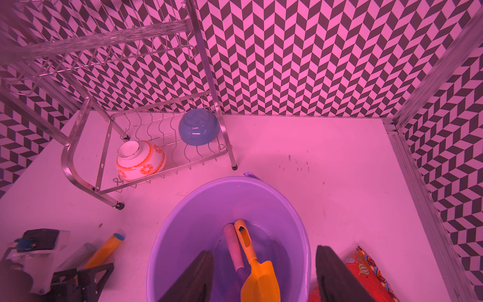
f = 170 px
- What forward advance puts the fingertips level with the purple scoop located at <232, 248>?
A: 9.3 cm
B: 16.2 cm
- B
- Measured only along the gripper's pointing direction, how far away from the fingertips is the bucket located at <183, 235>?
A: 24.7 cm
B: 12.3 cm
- B
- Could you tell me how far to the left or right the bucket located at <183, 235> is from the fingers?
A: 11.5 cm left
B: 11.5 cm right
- A
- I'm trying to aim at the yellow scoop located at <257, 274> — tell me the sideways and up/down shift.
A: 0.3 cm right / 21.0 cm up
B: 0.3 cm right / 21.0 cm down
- B
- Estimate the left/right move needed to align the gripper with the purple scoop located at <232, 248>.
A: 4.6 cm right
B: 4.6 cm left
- B
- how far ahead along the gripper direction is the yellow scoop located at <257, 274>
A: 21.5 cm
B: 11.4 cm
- B
